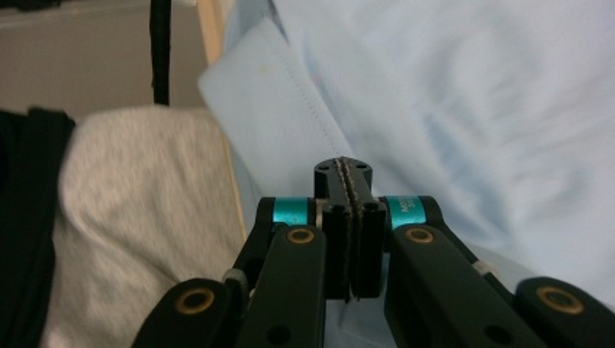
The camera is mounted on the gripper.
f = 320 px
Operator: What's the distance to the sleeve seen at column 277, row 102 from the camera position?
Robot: Approx. 16.7cm.
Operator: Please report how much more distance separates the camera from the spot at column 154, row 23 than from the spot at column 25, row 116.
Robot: Approx. 11.2cm.
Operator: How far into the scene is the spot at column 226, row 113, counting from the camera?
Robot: Approx. 16.9cm.
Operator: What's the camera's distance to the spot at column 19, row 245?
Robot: Approx. 16.5cm.
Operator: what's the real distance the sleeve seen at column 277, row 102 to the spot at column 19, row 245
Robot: Approx. 15.6cm.
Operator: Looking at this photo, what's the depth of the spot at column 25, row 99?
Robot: Approx. 93.3cm.
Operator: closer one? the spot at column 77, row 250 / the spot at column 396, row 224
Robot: The spot at column 396, row 224.
